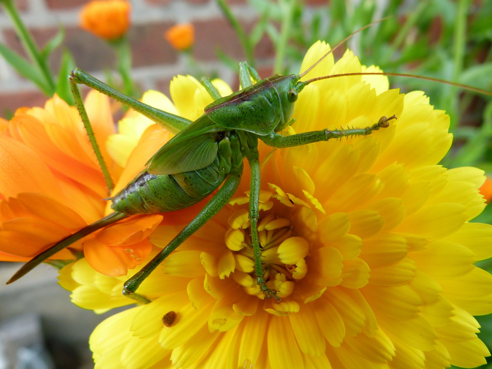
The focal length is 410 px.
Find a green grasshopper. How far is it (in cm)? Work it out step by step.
Location: (205, 156)
Endpoints: (7, 283), (391, 73)
Apparent span = √((391 − 7)² + (283 − 73)²) = 438 px
Actual span ≈ 6.3 cm
Distance from the camera = focal length × actual span ÷ apparent span = 410 × 6.3 ÷ 438 = 5.9 cm
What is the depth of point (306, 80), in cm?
6.1
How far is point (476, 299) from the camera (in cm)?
5.2
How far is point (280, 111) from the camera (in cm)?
6.1
